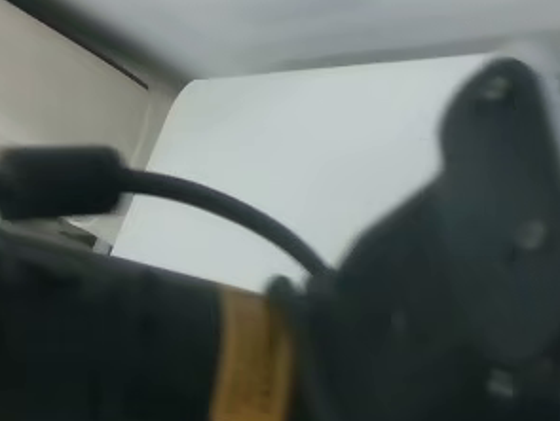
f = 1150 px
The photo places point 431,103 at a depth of six hundred twelve millimetres.
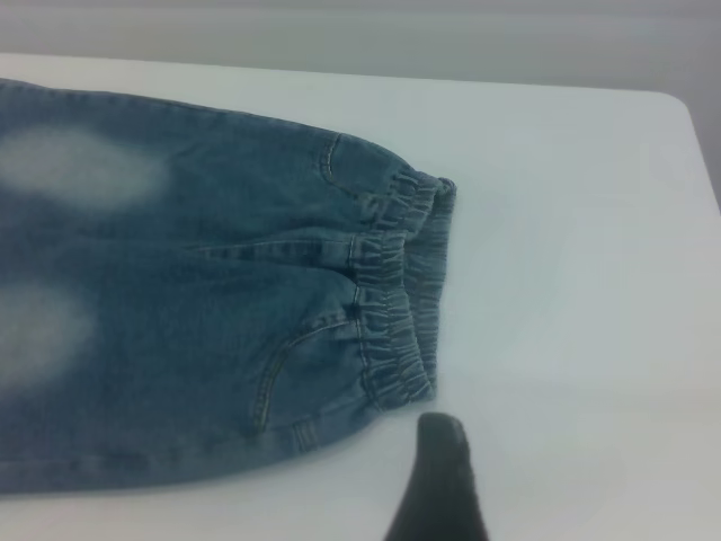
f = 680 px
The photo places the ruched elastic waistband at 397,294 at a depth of five hundred nineteen millimetres.
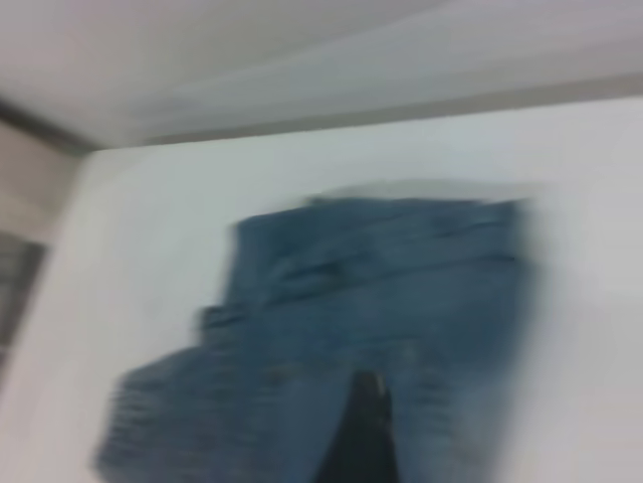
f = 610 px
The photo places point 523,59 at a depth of three hundred ninety millimetres.
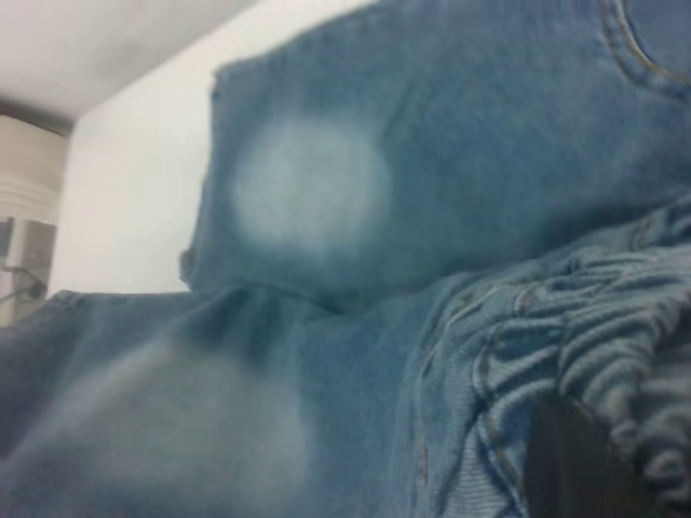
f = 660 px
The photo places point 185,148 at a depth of six hundred forty-nine millimetres.
